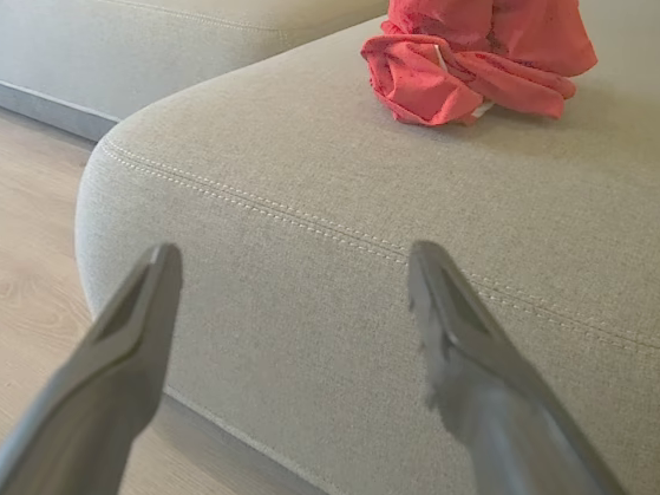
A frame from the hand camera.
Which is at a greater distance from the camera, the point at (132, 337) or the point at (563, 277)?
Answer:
the point at (563, 277)
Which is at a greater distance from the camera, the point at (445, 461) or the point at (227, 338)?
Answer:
the point at (227, 338)
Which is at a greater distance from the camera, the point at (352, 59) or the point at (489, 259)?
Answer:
the point at (352, 59)
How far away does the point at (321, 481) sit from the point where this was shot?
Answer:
48.1 cm
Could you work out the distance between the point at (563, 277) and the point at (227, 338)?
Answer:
25.1 cm
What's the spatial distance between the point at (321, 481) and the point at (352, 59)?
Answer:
40.0 cm
